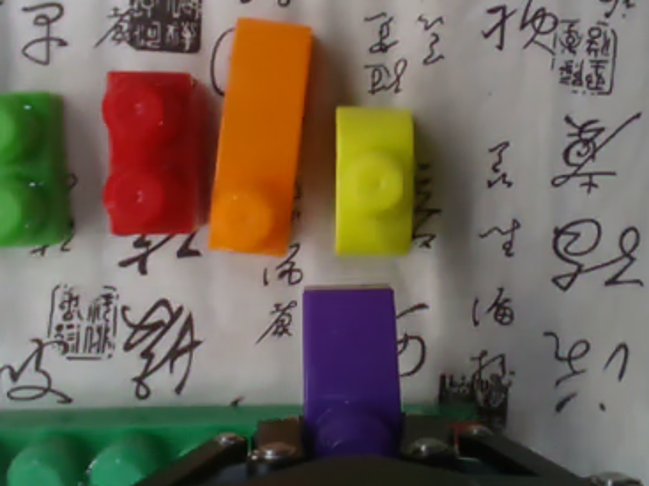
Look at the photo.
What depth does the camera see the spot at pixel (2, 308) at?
34.7 cm

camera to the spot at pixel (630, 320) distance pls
35.2 cm

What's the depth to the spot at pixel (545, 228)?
34.8 cm

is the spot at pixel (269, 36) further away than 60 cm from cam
no

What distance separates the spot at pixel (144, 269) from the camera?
34.9 cm

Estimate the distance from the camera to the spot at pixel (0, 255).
34.6 cm

